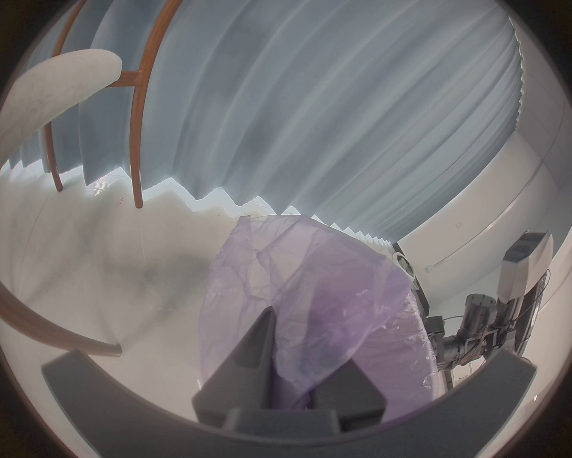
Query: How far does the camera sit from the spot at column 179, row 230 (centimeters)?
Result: 44.5 cm
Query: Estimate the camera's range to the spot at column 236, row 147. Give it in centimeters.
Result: 49.7 cm
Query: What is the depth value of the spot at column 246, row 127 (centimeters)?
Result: 44.7 cm
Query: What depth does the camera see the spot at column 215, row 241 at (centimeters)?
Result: 50.8 cm
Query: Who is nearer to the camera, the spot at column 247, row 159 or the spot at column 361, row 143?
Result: the spot at column 247, row 159
